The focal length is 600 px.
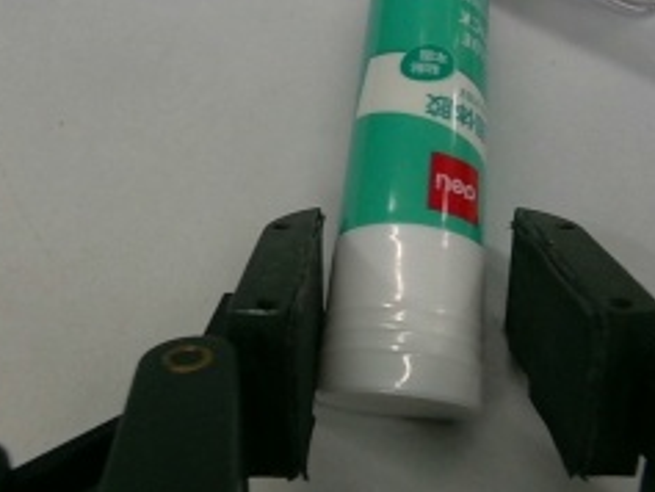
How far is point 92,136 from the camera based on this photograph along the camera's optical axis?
13.6cm

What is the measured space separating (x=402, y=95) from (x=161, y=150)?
0.07 m

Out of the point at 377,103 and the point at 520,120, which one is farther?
the point at 520,120

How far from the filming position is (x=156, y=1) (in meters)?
0.15

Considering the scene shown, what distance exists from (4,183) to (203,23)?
0.06 m

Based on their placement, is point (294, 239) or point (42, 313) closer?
point (294, 239)

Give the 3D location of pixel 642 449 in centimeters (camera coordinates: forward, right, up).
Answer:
(6.7, 3.6, -2.3)

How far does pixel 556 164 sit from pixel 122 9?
11.1cm

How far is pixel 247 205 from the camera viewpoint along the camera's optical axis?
0.12 meters

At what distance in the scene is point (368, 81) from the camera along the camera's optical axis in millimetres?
91

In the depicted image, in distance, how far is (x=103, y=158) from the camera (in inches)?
5.27

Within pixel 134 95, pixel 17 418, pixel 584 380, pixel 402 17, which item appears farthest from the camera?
pixel 134 95

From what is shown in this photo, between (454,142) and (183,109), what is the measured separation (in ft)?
0.25

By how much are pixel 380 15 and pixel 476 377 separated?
0.192 feet

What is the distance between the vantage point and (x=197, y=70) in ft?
0.46

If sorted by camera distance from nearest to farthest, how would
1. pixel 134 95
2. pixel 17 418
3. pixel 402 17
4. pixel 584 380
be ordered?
pixel 584 380, pixel 402 17, pixel 17 418, pixel 134 95

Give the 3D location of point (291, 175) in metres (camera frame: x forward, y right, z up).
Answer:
(0.127, -0.007, 0.015)

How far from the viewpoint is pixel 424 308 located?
0.245 feet

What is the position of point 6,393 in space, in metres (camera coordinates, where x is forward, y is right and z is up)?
(0.116, -0.059, -0.027)

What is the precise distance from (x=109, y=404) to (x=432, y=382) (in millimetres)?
67

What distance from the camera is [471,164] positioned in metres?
0.08

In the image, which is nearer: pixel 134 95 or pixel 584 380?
pixel 584 380

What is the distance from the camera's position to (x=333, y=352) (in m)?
0.08
